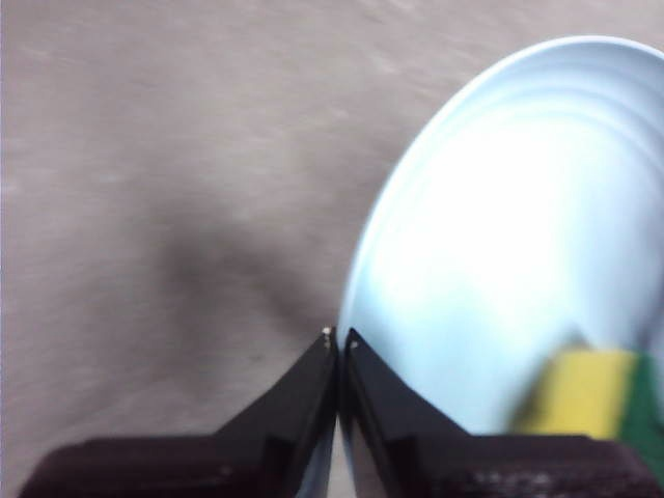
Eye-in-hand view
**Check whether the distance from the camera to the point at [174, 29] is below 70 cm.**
Yes

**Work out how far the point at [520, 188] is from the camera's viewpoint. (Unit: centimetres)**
16.5 cm or so.

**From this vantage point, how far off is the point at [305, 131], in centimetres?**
I'd estimate 38.9 cm.

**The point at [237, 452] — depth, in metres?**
0.055 m from the camera.

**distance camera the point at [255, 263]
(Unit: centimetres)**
Close to 32.9 cm.

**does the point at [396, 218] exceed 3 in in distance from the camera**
Yes

